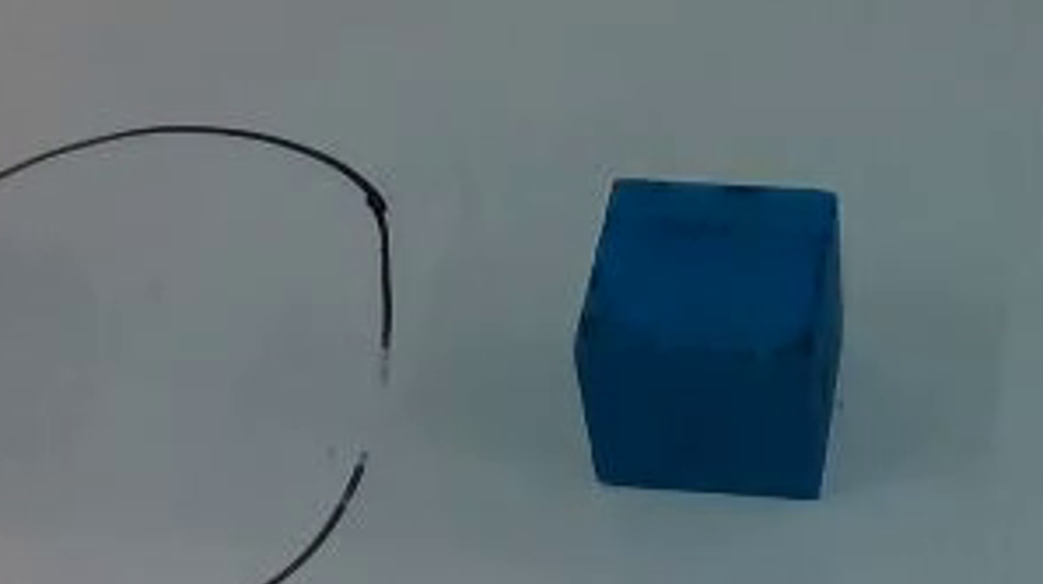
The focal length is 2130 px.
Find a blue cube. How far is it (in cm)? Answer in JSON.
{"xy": [708, 347], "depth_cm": 43.5}
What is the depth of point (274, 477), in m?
0.482
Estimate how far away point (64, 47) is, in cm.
58.1
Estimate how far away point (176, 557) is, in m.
0.469
